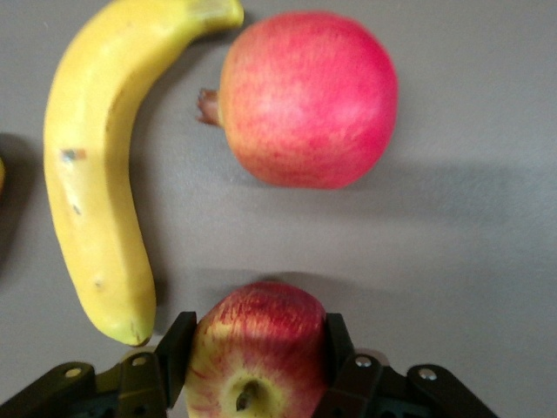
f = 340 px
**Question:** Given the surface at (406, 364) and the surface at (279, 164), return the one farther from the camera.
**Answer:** the surface at (406, 364)

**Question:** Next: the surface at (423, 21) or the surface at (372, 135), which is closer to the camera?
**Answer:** the surface at (372, 135)

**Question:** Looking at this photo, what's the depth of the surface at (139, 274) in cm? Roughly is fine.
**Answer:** around 18 centimeters

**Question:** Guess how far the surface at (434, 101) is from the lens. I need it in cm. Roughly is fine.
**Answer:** around 18 centimeters

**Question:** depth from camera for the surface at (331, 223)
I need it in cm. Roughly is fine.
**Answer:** around 19 centimeters

